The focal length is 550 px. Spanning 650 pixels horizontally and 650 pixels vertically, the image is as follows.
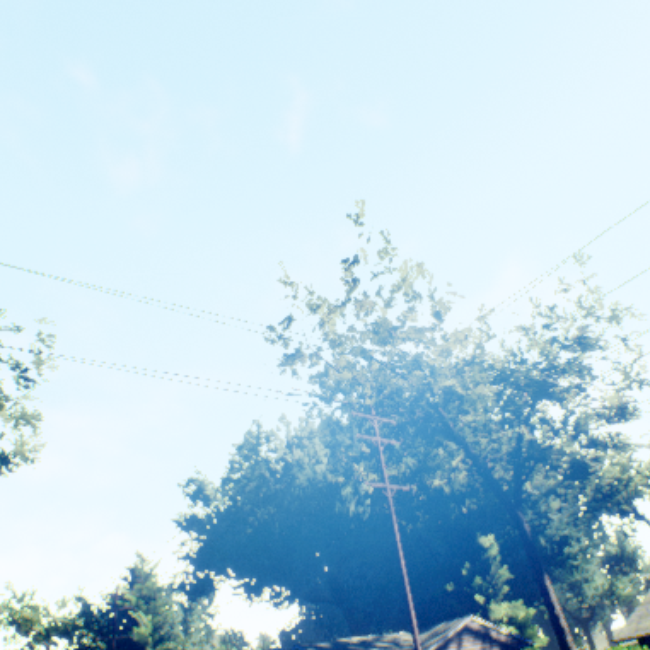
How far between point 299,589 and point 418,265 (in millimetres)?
43319

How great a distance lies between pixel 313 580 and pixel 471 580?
26.6 metres

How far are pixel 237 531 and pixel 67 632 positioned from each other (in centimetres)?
2143

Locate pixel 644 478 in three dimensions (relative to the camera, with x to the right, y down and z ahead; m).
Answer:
(23.86, 11.74, 37.96)

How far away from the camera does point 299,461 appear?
65758 millimetres

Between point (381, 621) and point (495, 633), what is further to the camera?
point (381, 621)

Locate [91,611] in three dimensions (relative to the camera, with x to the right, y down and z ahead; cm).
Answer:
(-2729, 3452, 6418)

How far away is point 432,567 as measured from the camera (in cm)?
5642

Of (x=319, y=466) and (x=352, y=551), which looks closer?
(x=352, y=551)

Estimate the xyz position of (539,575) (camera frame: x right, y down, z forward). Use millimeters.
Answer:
(11626, 13702, 27403)

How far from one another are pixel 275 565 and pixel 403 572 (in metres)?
45.3

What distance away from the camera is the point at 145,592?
5046 centimetres

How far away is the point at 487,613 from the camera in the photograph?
51.3 metres

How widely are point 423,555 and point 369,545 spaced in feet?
25.9

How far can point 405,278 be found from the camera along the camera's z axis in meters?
28.4

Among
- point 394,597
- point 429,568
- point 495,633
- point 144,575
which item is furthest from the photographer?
point 394,597

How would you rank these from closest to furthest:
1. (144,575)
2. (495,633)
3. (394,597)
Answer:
(495,633) < (144,575) < (394,597)

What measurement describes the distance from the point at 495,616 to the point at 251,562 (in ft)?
85.3

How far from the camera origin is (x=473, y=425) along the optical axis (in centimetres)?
4058

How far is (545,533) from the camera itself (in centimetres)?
6027

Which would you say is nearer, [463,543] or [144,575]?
[144,575]

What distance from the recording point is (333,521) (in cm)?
5791

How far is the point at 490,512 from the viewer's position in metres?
59.8
